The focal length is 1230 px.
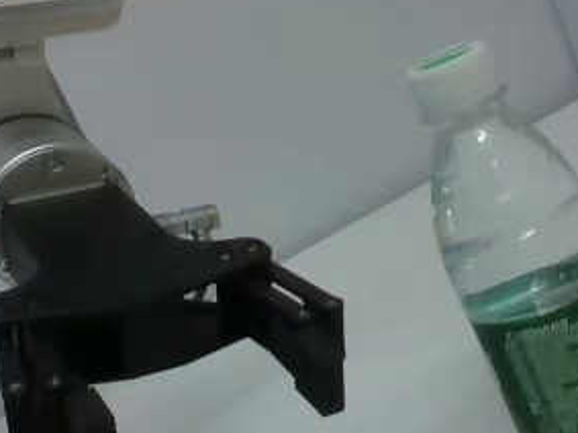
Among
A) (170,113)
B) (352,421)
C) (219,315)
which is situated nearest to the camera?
(219,315)

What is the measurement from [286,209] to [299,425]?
1.014ft

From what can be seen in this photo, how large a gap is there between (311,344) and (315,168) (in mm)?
553

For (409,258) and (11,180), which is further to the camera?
(409,258)

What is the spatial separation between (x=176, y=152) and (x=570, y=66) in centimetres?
33.0

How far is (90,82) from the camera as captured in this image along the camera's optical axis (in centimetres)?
87.3

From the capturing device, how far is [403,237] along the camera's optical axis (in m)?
0.856

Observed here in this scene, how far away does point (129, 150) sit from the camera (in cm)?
89.0

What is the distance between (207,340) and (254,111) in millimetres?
524

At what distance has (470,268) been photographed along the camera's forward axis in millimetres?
455

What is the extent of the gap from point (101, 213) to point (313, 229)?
0.519 metres

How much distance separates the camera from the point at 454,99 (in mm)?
439

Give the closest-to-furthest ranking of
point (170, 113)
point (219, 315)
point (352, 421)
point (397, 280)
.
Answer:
1. point (219, 315)
2. point (352, 421)
3. point (397, 280)
4. point (170, 113)

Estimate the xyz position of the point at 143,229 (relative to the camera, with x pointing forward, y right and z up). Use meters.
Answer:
(0.423, -0.050, -0.005)

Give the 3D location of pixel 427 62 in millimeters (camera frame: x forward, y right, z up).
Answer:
(451, 51, 56)

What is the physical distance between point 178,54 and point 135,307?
530 millimetres

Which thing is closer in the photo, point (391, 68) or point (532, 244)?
point (532, 244)

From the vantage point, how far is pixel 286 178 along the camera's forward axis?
3.060ft

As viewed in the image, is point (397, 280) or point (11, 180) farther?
point (397, 280)

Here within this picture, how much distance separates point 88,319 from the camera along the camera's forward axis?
379 mm

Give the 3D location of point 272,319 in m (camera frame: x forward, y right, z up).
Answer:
(0.404, -0.005, -0.034)

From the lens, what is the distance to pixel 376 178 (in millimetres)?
957

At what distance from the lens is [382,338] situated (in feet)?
2.328
